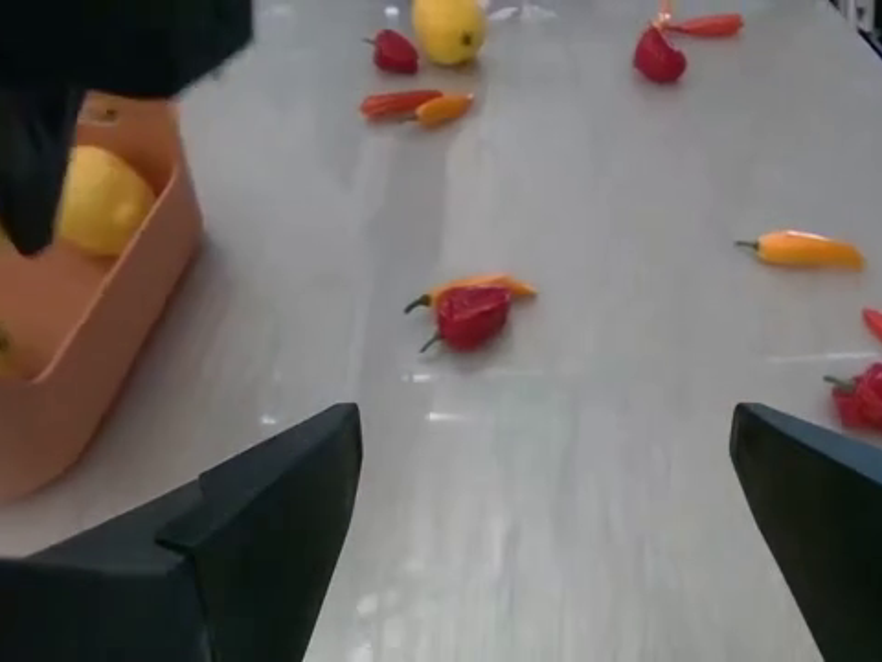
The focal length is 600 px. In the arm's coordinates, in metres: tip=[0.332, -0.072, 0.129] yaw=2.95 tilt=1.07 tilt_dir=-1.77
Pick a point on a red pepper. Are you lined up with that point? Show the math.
Red pepper: at (879, 403)
Going straight down, the gripper lands at: (518, 637)
Gap right in the image ≈ 0.145 m
Gap up in the image ≈ 0.078 m
Image right, in the arm's axes = (cos(yaw), sin(yaw)) = (cos(2.95), sin(2.95)) = (-0.982, 0.190)
Image up, in the arm's axes = (-sin(yaw), cos(yaw)) = (-0.190, -0.982)
Move = gap right × image right + gap up × image up = 0.145 × (-0.982, 0.190) + 0.078 × (-0.190, -0.982) = (-0.157, -0.049) m
Goal = tip + move = (0.332, -0.072) + (-0.157, -0.049) = (0.175, -0.121) m
Distance to move = √((-0.157)² + (-0.049)²) = 0.164 m
Lined up (within 0.02 m)? 0.164 ≥ 0.02, so no
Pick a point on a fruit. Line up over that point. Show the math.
Fruit: at (107, 199)
Going straight down, the gripper lands at: (518, 637)
Gap right in the image ≈ -0.198 m
Gap up in the image ≈ 0.182 m
Image right, in the arm's axes = (cos(yaw), sin(yaw)) = (cos(2.95), sin(2.95)) = (-0.982, 0.190)
Image up, in the arm's axes = (-sin(yaw), cos(yaw)) = (-0.190, -0.982)
Move = gap right × image right + gap up × image up = -0.198 × (-0.982, 0.190) + 0.182 × (-0.190, -0.982) = (0.160, -0.216) m
Goal = tip + move = (0.332, -0.072) + (0.160, -0.216) = (0.492, -0.288) m
Distance to move = √(0.160² + (-0.216)²) = 0.269 m
Lined up already (within 0.02 m)? 0.269 ≥ 0.02, so no
